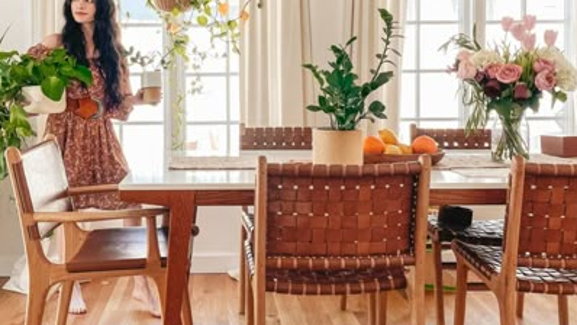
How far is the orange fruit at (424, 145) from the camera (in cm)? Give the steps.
Edges: (411, 145), (438, 146)
True size ≈ 10.0 cm
Size in the image = √((438 − 411)² + (146 − 145)²) = 27 px
Focal length ≈ 720 px
Depth = focal length × true size / size in the image = 720 × 10.0 / 27 = 266.7 cm
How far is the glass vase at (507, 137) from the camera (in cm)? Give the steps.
Edges: (505, 110), (509, 160)
True size ≈ 19.4 cm
Size in the image = √((509 − 505)² + (160 − 110)²) = 50 px
Depth = focal length × true size / size in the image = 720 × 19.4 / 50 = 279.4 cm
